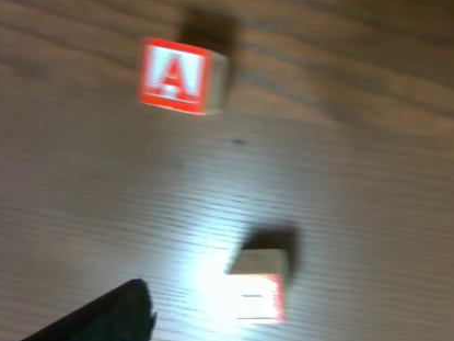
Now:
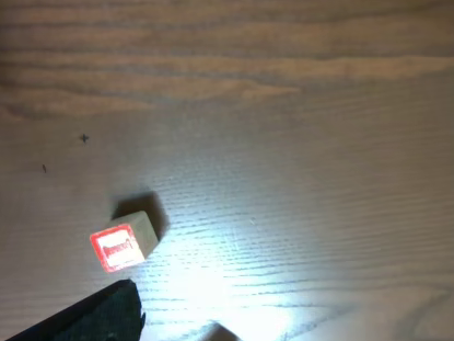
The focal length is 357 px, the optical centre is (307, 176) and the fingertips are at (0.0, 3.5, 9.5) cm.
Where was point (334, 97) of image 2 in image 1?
out of view
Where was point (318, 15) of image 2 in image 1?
out of view
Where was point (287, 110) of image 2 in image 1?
out of view
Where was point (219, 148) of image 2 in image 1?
[403, 199]
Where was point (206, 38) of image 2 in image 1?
[439, 60]
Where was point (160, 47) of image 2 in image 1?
[377, 56]
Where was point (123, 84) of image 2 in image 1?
[312, 89]
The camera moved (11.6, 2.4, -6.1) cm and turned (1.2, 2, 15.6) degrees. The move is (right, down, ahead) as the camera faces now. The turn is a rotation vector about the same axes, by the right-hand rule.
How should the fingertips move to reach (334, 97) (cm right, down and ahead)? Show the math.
Same point in image 1: out of view, so can't triangulate
Estimated depth ~ 26.2 cm
Right of the camera = (x - centre x) * depth / focal length = (334 - 307) * 26.2 / 357 = 2.0 cm
Down from the camera = (y - centre y) * depth / focal length = (97 - 176) * 26.2 / 357 = -5.8 cm
Offset = (right, down, depth) - fingertips = (2.0, -5.8, 26.2) - (0.0, 3.5, 9.5) = (2.0, -9.3, 16.7) cm
Between the fingers? no
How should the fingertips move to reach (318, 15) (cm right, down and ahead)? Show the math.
Same point in image 1: out of view, so can't triangulate
Estimated depth ~ 25.0 cm
Right of the camera = (x - centre x) * depth / focal length = (318 - 307) * 25.0 / 357 = 0.8 cm
Down from the camera = (y - centre y) * depth / focal length = (15 - 176) * 25.0 / 357 = -11.3 cm
Offset = (right, down, depth) - fingertips = (0.8, -11.3, 25.0) - (0.0, 3.5, 9.5) = (0.8, -14.8, 15.5) cm
Between the fingers? no
